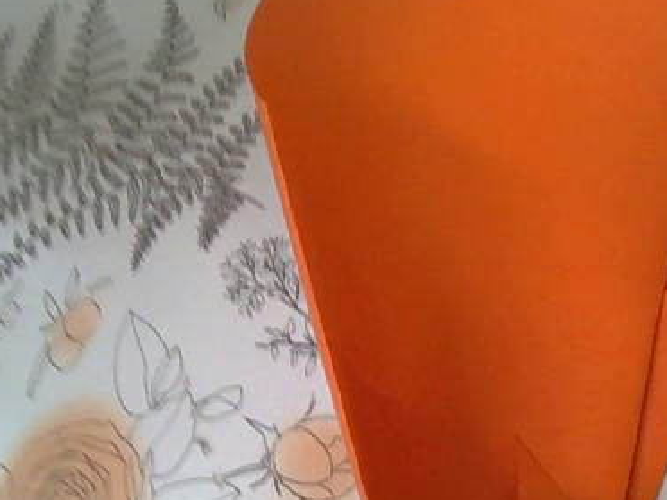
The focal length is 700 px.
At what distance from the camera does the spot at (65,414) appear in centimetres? The spot at (65,414) is at a depth of 15.4 cm.
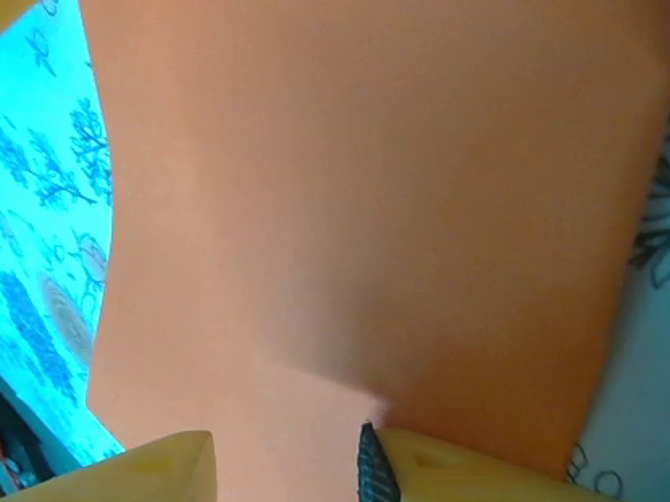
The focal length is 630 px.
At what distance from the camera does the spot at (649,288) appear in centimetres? The spot at (649,288) is at a depth of 5.7 cm.
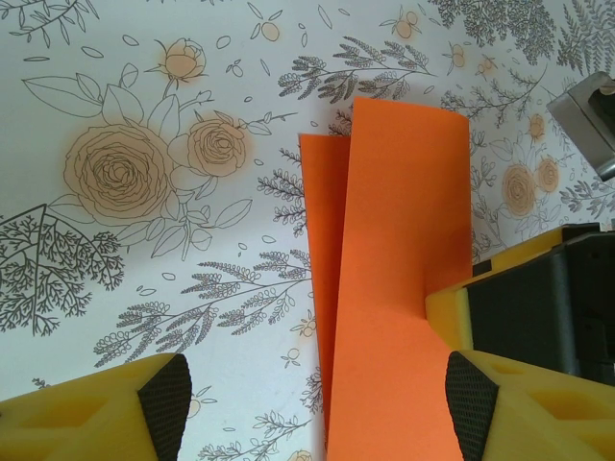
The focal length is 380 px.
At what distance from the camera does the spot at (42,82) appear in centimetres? The spot at (42,82) is at a depth of 13.9 cm.
